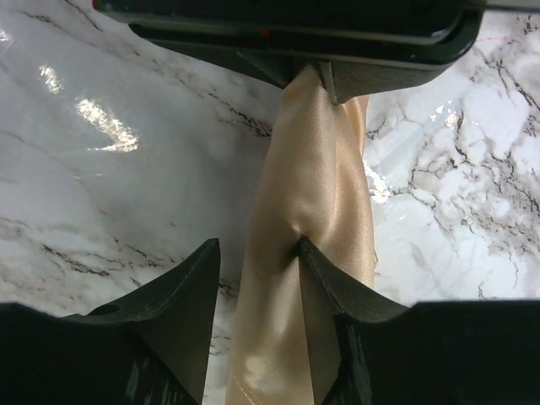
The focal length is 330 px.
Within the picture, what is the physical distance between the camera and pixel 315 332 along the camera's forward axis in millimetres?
94

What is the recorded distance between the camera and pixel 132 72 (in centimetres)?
12.9

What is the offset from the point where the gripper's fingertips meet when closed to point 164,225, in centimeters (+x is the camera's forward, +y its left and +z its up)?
(0.5, 4.4, 1.0)

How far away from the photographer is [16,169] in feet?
0.44

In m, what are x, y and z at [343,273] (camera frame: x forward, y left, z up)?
(0.102, -0.022, -0.021)

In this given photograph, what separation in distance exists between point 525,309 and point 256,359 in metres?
0.15

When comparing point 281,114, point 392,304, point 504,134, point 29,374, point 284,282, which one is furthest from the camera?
point 504,134

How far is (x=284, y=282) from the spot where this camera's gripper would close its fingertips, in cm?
1.9

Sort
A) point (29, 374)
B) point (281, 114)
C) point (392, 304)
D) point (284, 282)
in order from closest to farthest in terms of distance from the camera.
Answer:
1. point (29, 374)
2. point (392, 304)
3. point (281, 114)
4. point (284, 282)

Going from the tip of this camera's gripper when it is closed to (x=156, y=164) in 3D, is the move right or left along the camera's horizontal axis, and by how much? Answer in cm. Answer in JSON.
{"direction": "left", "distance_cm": 4.4}

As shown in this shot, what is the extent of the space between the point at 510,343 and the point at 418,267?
0.566ft

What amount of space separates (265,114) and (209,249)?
62 millimetres

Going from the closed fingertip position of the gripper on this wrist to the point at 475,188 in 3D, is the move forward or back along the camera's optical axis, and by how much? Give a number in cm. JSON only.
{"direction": "forward", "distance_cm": 2.9}

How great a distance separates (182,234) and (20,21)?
3.98 inches

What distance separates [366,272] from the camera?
15.5 centimetres

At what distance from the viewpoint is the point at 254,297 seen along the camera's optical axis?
6.01 inches

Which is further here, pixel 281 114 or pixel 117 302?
pixel 281 114

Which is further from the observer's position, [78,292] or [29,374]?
[78,292]

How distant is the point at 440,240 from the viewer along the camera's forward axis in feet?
0.61

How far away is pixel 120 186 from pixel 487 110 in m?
0.18

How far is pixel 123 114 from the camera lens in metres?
0.13

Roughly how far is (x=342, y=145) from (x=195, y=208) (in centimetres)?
7.2

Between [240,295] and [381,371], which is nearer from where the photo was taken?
[381,371]

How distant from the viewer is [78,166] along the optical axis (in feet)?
0.45

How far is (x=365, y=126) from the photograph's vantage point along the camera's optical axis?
152 millimetres

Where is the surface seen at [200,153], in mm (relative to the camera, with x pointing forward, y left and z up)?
(145, 32, 22)

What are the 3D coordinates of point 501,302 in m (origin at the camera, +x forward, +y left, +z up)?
(0.034, -0.024, -0.010)
